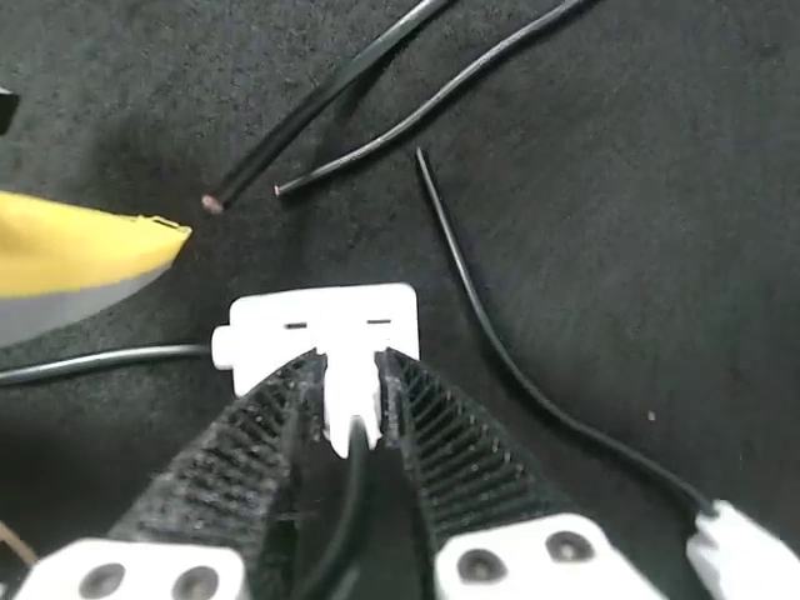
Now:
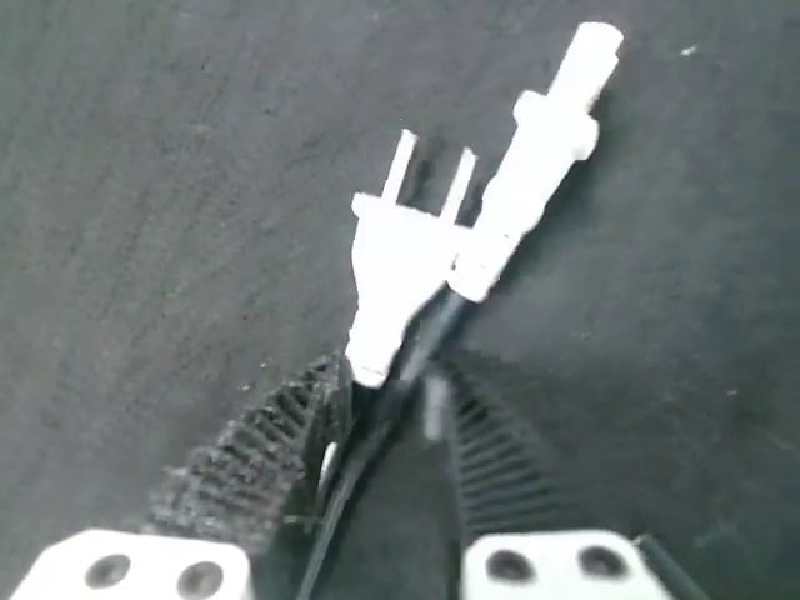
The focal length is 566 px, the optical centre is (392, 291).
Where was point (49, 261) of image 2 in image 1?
out of view
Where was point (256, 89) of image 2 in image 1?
out of view
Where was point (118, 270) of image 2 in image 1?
out of view
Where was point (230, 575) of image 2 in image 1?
on the gripper
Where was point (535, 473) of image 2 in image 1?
on the gripper
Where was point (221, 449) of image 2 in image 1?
on the gripper
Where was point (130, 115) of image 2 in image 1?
out of view
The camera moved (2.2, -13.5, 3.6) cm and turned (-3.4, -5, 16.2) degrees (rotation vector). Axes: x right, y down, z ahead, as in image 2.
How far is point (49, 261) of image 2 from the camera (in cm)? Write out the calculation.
Same point in image 1: out of view, so can't triangulate
Depth by eye ~ 12.8 cm
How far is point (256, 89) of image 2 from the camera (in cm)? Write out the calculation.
Same point in image 1: out of view, so can't triangulate
Depth by eye ~ 11.8 cm
